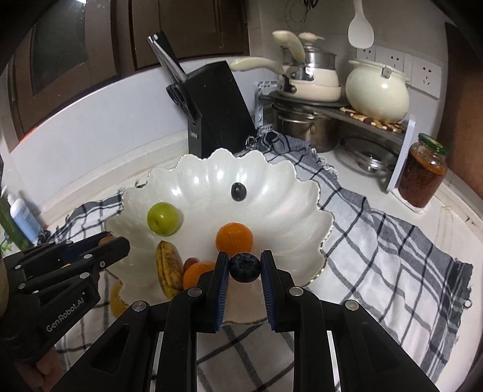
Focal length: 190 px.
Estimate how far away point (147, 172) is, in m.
0.43
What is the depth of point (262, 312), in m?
0.13
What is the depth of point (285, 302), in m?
0.07
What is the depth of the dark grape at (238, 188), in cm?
31.0
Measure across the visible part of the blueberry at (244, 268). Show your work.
True size ≈ 2.1 cm
Opposite edges: (244, 252), (244, 283)
Size in the image = 283 - 252 = 31 px
